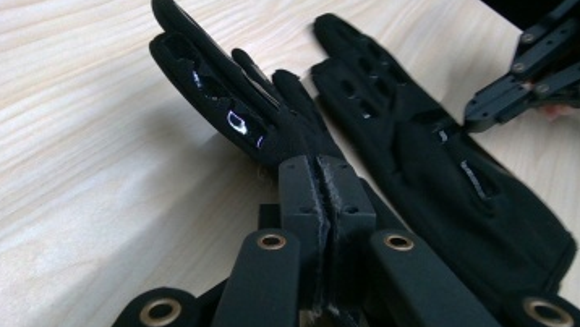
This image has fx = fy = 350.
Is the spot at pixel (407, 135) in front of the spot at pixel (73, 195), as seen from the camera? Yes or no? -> no
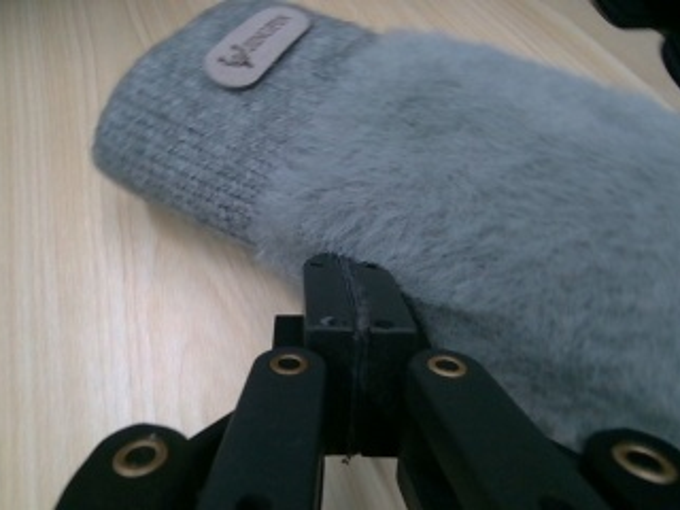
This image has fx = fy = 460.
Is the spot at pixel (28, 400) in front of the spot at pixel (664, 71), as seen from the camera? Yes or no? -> yes
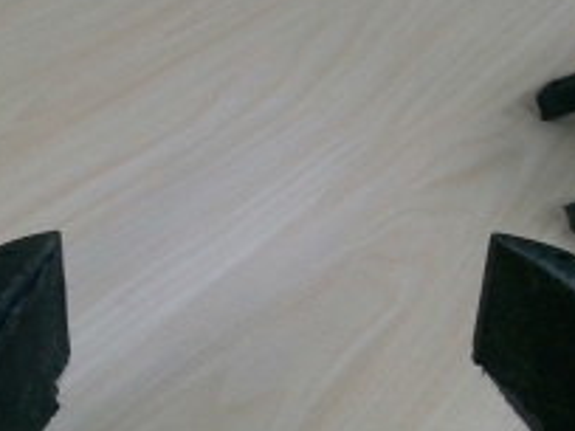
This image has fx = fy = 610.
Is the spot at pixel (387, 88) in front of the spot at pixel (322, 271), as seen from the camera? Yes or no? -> no
